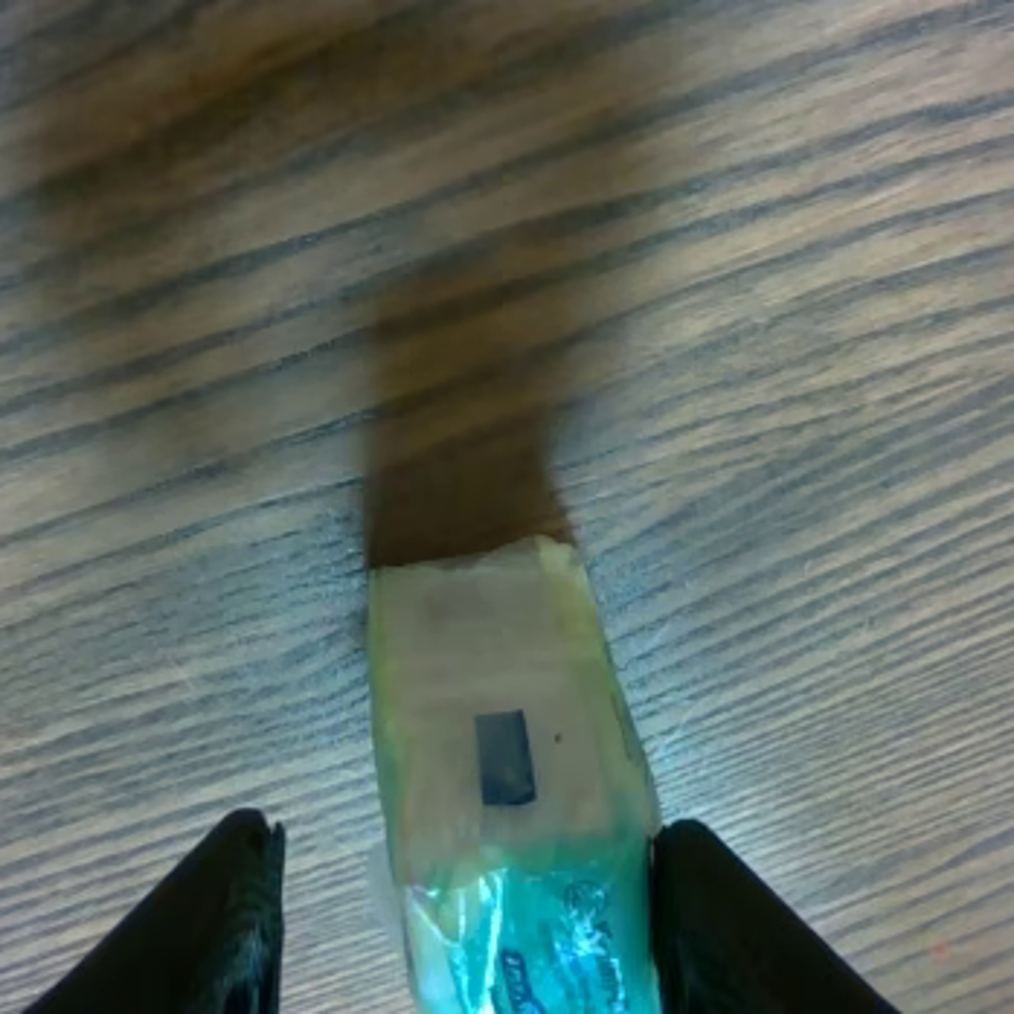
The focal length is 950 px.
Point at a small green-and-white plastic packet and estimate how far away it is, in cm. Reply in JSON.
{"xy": [518, 800], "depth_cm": 9.3}
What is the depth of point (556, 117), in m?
0.10
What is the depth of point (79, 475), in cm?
11.4
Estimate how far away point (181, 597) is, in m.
0.12
